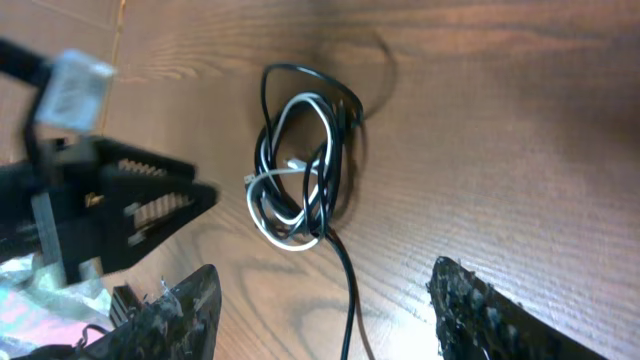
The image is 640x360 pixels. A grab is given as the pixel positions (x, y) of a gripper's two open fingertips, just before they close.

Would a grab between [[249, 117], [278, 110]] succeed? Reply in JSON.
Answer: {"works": false, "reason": "slips"}

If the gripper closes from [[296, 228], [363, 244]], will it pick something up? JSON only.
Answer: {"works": false, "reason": "finger_hits_object"}

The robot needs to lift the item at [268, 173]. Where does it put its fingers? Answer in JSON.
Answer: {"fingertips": [[298, 172], [364, 167]]}

